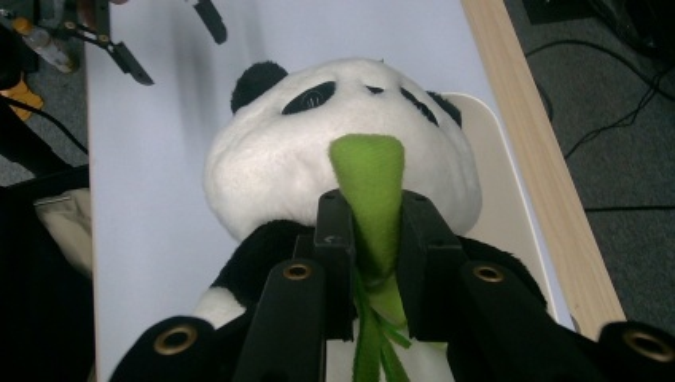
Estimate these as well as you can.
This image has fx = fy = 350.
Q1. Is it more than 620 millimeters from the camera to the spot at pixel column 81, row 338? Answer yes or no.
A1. no

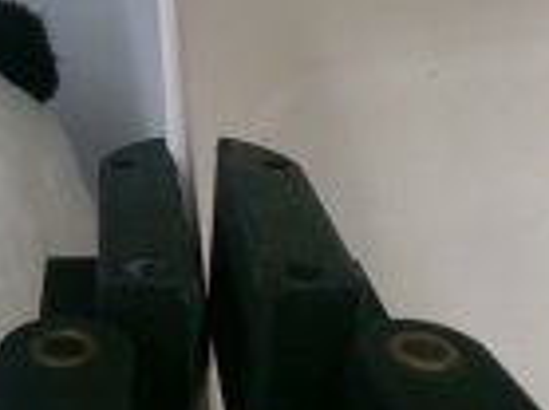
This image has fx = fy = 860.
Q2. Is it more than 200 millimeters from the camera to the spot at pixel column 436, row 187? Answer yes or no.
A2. yes

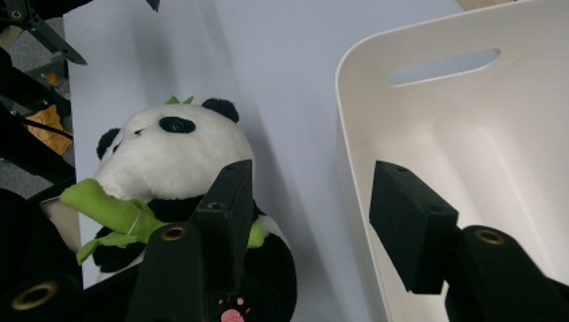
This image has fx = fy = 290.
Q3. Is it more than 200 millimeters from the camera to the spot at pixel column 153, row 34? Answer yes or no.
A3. yes

